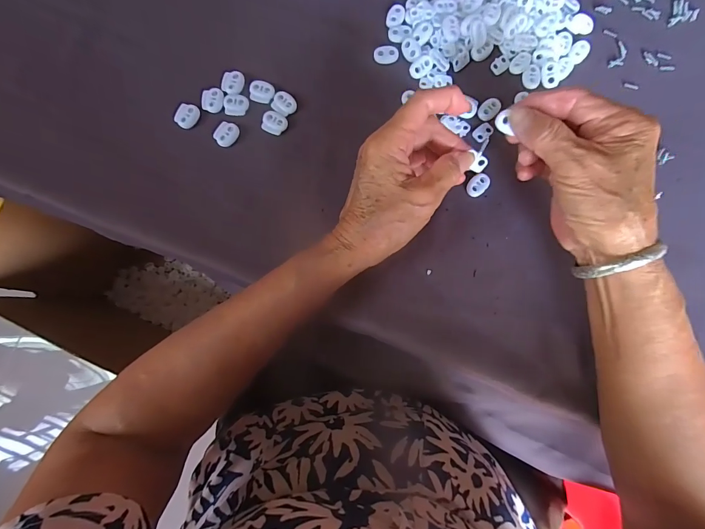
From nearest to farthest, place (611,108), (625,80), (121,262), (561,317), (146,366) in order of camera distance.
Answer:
(611,108)
(146,366)
(561,317)
(625,80)
(121,262)

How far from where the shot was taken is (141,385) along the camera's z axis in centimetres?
24.4

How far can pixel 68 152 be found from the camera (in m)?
0.319

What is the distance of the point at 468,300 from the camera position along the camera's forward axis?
0.295 metres

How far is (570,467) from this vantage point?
1.094 feet

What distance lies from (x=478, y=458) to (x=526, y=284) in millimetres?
157

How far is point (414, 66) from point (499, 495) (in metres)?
0.377

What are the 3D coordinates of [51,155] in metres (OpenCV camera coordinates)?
(-0.269, -0.097, 0.314)

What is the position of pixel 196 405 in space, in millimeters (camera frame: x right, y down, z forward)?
(-113, 103, 256)

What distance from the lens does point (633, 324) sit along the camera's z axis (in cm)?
23.6

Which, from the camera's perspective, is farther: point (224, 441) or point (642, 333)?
point (224, 441)

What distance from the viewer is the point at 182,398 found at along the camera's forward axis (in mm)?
249

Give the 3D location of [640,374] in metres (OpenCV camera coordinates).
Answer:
(0.196, 0.075, 0.239)

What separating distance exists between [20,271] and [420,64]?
0.739 metres

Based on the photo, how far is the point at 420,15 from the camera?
321mm

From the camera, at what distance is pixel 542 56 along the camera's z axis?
1.041 ft

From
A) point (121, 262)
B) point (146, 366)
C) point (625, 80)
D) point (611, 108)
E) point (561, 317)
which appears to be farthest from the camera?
point (121, 262)

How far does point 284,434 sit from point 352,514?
11.5 cm

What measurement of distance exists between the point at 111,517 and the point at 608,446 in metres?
0.337

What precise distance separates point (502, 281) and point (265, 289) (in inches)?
7.70

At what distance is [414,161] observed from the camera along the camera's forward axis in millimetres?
280

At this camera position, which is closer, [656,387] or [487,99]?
[656,387]
